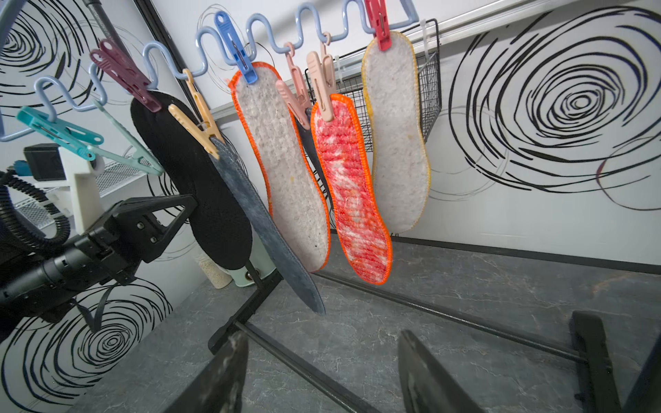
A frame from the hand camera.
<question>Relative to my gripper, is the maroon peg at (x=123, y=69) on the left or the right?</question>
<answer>Left.</answer>
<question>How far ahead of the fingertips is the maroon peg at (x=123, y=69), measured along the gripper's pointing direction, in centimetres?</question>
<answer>16.0 centimetres.</answer>
